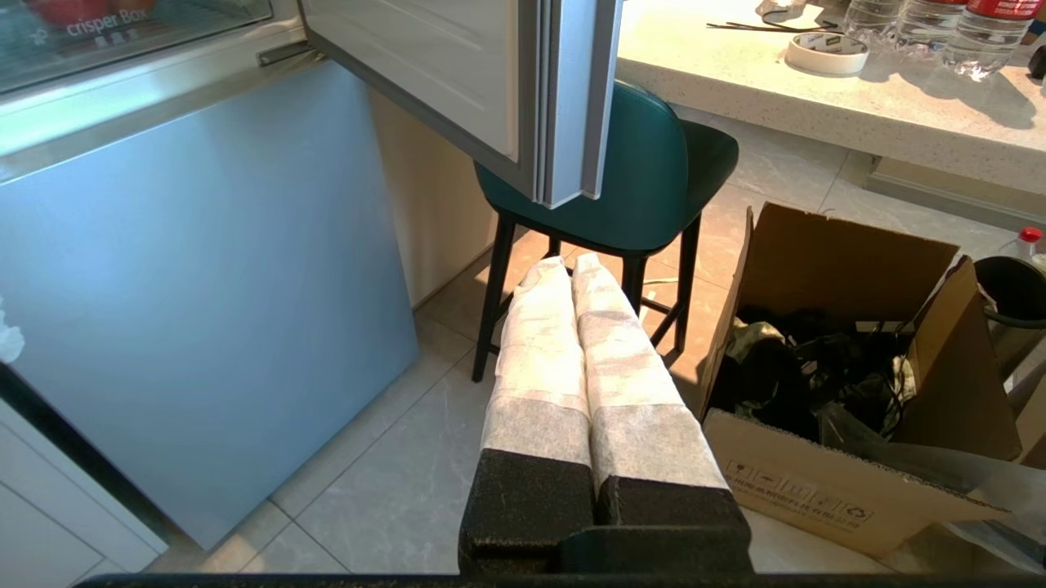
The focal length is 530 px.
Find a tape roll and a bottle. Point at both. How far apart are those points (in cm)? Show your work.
Tape roll: pixel (829, 54), depth ≈ 61.3 cm
Bottle: pixel (917, 43), depth ≈ 65.6 cm
Difference in the image plane ≈ 14.0 cm
Depth difference = 65.6 − 61.3 = 4.3 cm
Total distance = √(difference in the image plane² + depth difference²) = √(14.0² + 4.3²) = 14.6 cm
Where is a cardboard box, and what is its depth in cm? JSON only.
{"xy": [837, 266], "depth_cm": 116.7}
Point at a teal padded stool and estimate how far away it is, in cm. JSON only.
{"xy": [670, 164], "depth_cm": 73.4}
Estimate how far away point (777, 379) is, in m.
1.118
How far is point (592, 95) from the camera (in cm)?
45.5
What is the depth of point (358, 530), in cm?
108.0
